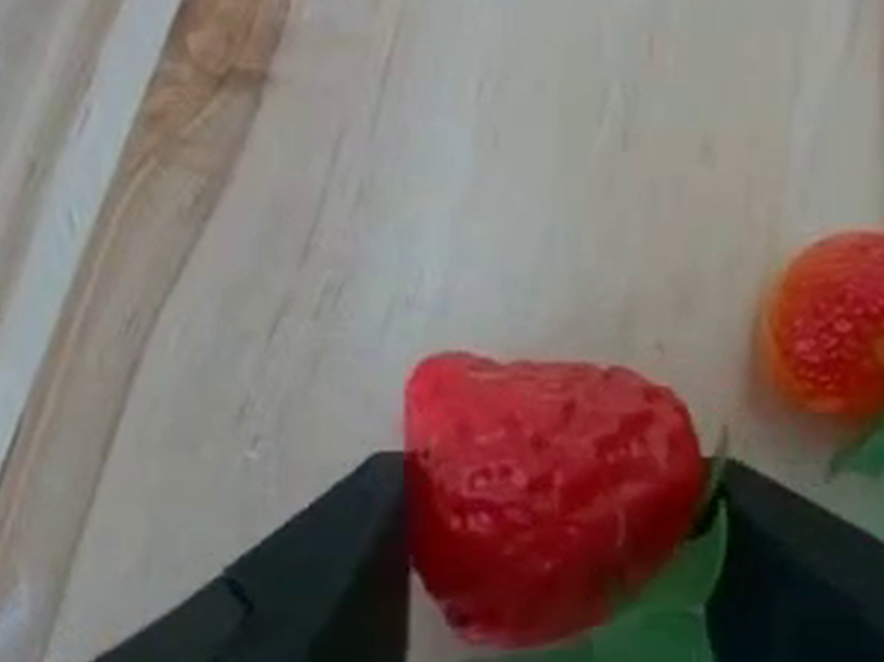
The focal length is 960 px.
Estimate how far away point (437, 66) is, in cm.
14.1
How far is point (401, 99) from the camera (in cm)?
13.9
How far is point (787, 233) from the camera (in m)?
0.138
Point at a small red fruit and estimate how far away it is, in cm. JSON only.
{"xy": [876, 304], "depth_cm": 11.6}
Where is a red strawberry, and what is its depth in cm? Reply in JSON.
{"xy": [553, 452], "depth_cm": 9.9}
